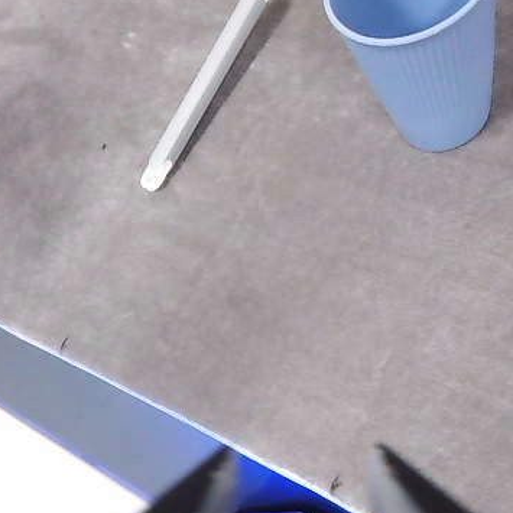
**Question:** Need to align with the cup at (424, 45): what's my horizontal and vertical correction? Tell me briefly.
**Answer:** You'd go 0.05 meters to the right and 0.09 meters up.

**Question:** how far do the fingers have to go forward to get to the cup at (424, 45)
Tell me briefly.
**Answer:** 0.21 meters forward.

